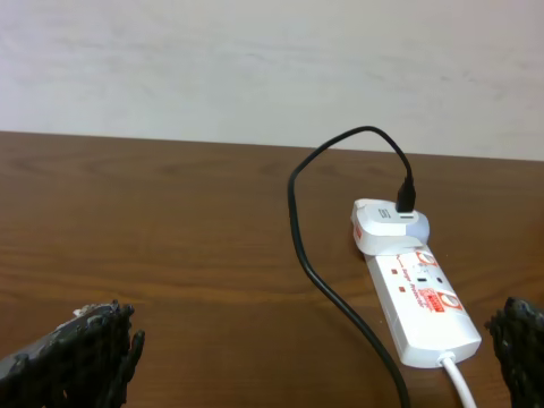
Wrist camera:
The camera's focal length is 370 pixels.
Operator: Moving forward 30 centimetres along where it's aimed, does the hand stay short of the socket @ (422, 300)? Answer in JSON.
Robot: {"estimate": false}
Operator: In which lateral direction, left or right, does the socket @ (422, 300) sit relative to the gripper? Answer in JSON.
Robot: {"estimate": "right"}
Operator: sideways offset the white adapter @ (391, 224) vs gripper
In cm, please. Answer in JSON. Positive means left.
Robot: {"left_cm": -7.9}
Operator: So how far away from us is the white adapter @ (391, 224) in this picture, in cm? Answer in JSON.
Robot: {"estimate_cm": 34.3}
